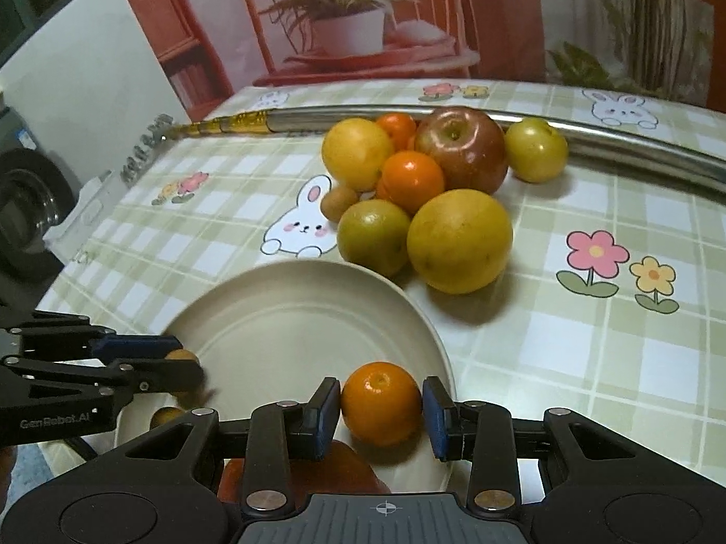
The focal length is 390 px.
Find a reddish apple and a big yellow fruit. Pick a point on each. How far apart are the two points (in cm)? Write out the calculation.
Reddish apple: pixel (461, 137), depth ~ 22.6 cm
Big yellow fruit: pixel (461, 231), depth ~ 18.5 cm
Gap in the image plane ~ 6.9 cm
Depth gap = 22.6 - 18.5 = 4.1 cm
Straight-line distance = sqrt(gap in the image plane**2 + depth gap**2) = sqrt(6.9**2 + 4.1**2) = 8.0 cm
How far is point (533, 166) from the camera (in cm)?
24.1
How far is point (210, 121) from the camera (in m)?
0.469
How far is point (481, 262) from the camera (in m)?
0.188
